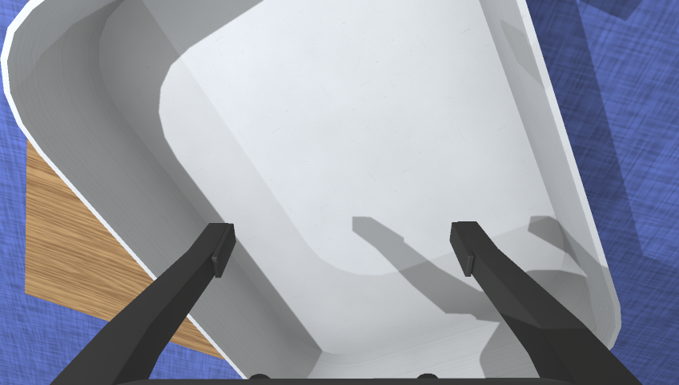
Q1. Operator question: is the point at (x=369, y=219) on the right of the gripper?
A1. Yes.

Q2. Operator question: is the point at (x=207, y=51) on the right of the gripper?
A2. No.

Q3. Operator question: is the point at (x=322, y=264) on the right of the gripper?
A3. No.

Q4. Operator question: is the bin at (x=320, y=169) on the right of the gripper?
A4. No.

Q5. Which vertical way does the arm shift, in its camera's picture, to aim straight at the point at (x=322, y=264)? Answer in a sentence.
A5. In this camera frame, the fingers aim at the point at (x=322, y=264) once they move down.

Q6. Tell me the along-axis distance from the gripper's tips to the bin at (x=320, y=169). No need to be exact. Answer in a sentence.
A6. The forward offset of the bin at (x=320, y=169) from the gripper's fingertips along the gripper's axis is 8 cm.

